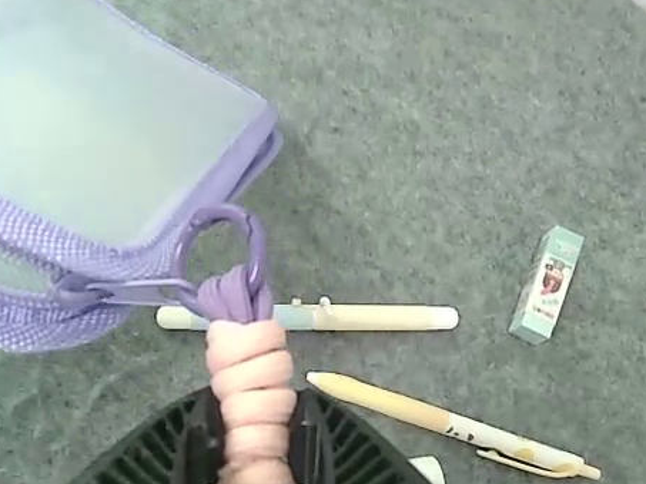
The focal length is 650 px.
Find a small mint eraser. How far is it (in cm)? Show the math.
Location: (535, 318)
Endpoints: (527, 278), (566, 292)
Size in pixels = sqrt((566 - 527)**2 + (292 - 278)**2) = 41 px
True size ~ 2.0 cm
Depth = focal length * true size / size in pixels = 650 * 2.0 / 41 = 31.7 cm
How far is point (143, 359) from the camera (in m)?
0.298
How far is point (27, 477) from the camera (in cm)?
27.9
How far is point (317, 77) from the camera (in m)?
0.352
